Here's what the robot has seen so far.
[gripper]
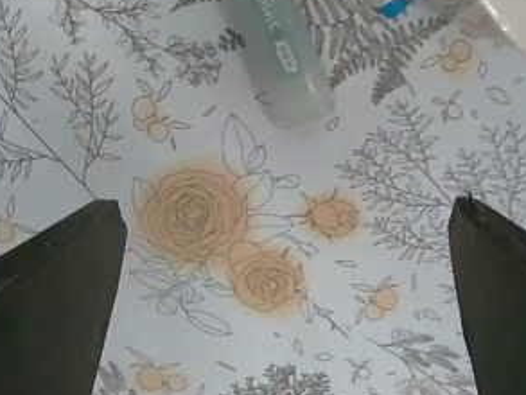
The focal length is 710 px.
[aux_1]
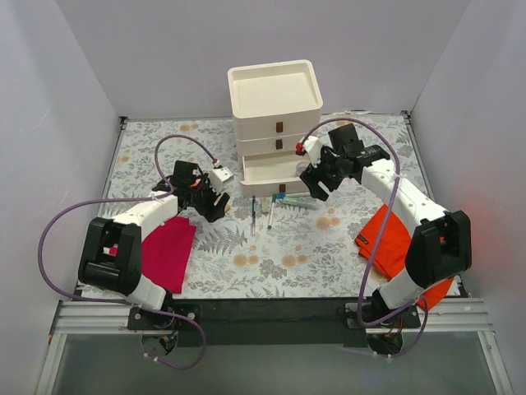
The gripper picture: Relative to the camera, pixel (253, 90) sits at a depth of 27 centimetres.
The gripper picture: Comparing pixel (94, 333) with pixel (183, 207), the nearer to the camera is pixel (94, 333).
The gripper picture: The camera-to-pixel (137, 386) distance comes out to 32 centimetres.
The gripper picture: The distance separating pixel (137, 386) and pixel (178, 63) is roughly 14 centimetres.
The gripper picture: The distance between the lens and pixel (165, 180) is 28 centimetres.
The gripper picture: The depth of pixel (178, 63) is 27 centimetres.
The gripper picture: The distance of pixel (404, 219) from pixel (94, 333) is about 18 centimetres.
